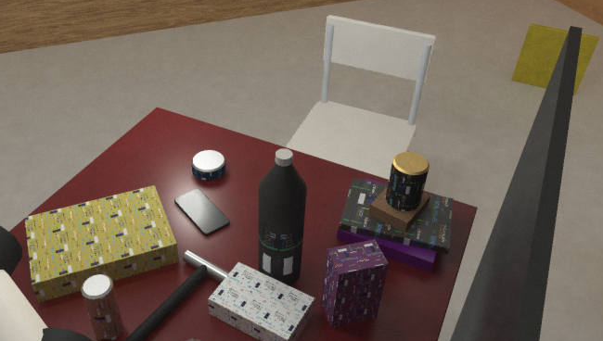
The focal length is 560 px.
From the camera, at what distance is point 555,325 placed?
216.2cm

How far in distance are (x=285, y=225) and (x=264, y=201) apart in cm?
6.1

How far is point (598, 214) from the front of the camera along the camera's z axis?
264.6 cm

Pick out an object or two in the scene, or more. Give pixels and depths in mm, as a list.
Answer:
- box (98, 242): 1122 mm
- bottle (281, 220): 1008 mm
- can (406, 181): 1146 mm
- hammer (170, 303): 1059 mm

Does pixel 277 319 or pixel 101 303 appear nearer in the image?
pixel 101 303

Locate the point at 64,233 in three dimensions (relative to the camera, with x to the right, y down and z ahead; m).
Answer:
(-0.491, 0.130, 1.135)

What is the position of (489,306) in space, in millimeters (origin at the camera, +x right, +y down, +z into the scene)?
(279, 202, 855)

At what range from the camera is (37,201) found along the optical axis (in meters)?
2.50

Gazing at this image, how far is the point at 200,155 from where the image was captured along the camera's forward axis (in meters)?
1.39

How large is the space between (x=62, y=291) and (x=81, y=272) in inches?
2.22

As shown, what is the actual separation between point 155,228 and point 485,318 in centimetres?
66.3

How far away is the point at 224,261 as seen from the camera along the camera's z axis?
1.18 meters

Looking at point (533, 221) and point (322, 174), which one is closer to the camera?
point (533, 221)

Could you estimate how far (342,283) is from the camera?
0.99 meters

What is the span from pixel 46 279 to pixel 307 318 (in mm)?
501

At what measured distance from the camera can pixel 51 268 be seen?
3.491 ft

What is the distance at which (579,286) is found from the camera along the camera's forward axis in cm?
231.3

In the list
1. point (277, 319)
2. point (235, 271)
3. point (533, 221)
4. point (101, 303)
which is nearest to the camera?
point (533, 221)
